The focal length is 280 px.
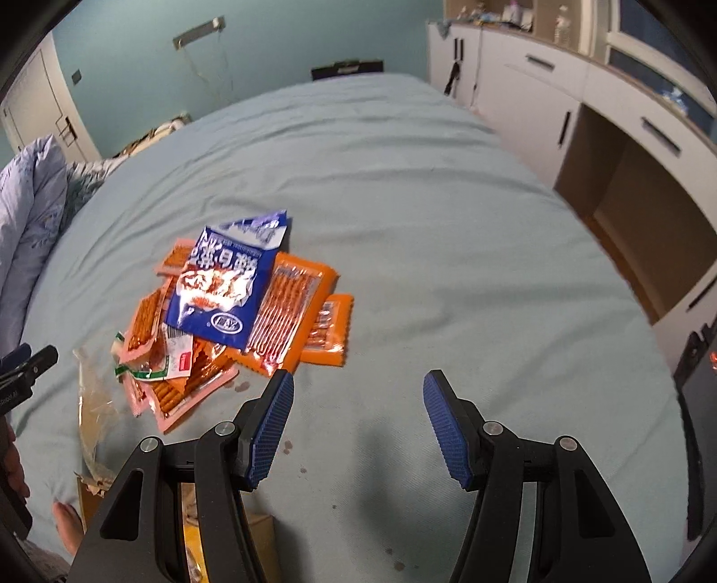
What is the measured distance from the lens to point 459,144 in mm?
373

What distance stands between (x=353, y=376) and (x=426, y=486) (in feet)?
0.34

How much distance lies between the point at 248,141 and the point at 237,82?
4.371 feet

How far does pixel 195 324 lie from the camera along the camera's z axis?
0.747 ft

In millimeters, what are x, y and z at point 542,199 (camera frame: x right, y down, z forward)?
(253, -145, 298)

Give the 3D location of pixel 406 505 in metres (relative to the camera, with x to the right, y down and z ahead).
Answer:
(0.035, 0.141, 0.157)

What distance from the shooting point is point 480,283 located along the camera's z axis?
24.2 centimetres

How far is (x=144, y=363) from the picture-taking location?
0.705ft

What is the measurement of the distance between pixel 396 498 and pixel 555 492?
0.14 m

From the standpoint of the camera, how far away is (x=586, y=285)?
226 millimetres

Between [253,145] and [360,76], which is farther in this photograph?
[360,76]

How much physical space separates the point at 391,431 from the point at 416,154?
366mm

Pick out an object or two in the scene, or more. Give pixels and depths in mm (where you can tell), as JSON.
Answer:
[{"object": "blue bag", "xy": [224, 292], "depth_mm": 235}, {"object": "clear plastic bag", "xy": [94, 404]}]

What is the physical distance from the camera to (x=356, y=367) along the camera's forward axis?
21.6 centimetres

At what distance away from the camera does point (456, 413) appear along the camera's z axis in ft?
0.28

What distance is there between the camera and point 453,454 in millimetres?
75

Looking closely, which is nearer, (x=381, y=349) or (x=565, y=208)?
(x=381, y=349)

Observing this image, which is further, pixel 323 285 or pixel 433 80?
pixel 433 80
